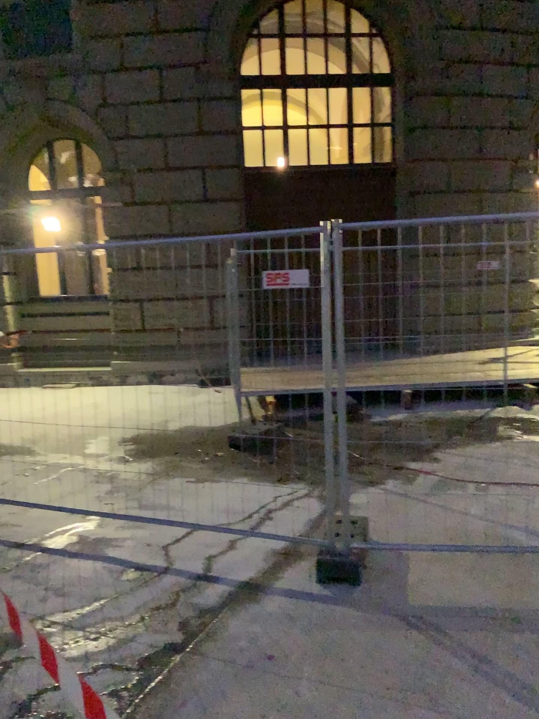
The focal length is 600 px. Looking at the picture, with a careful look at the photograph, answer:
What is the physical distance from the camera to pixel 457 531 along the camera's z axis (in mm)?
3775

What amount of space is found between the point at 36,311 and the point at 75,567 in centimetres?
171

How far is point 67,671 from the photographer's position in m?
2.56

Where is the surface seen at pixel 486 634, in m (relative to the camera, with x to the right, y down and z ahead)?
(0.99, 1.29, 2.72)

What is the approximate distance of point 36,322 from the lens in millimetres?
4086

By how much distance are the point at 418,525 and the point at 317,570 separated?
87cm

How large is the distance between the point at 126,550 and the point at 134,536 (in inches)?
7.8

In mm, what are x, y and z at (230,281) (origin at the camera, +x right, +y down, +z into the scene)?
(-222, -412, 3473)

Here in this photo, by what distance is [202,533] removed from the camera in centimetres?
398

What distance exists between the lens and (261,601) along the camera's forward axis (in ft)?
10.2

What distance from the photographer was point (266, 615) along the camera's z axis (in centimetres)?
296

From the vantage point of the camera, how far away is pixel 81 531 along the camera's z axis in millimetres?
3994

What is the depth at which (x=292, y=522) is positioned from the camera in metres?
4.09

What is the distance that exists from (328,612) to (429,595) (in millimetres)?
542

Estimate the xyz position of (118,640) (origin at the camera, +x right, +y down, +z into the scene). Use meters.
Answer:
(-0.70, 1.34, 2.77)

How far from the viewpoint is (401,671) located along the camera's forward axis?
2.50m
